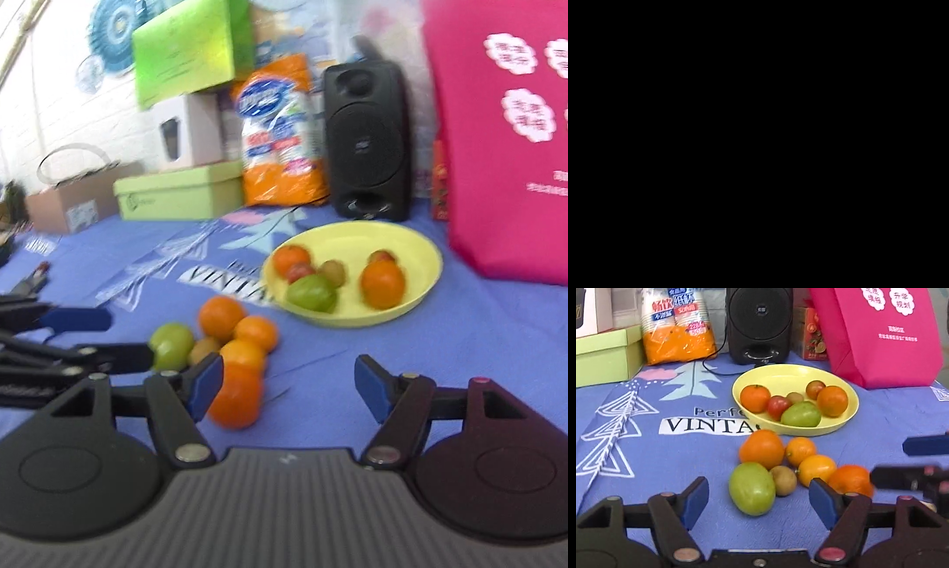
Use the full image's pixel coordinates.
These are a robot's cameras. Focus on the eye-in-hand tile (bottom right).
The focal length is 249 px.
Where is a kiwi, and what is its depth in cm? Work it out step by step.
Position in the image: (784, 480)
Edge pixels: (780, 465), (789, 494)
Apparent size = √((789 - 780)² + (494 - 465)²) = 30 px
True size ≈ 2.7 cm
Distance from the camera = focal length × true size / apparent size = 249 × 2.7 / 30 = 22.4 cm
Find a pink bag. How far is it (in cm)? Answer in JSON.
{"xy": [873, 301], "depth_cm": 41.3}
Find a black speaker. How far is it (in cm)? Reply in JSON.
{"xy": [759, 305], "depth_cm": 42.8}
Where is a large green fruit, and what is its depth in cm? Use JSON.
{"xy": [752, 488], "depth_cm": 18.6}
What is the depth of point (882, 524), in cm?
8.3
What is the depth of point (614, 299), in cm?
45.7
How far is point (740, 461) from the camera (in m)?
0.25
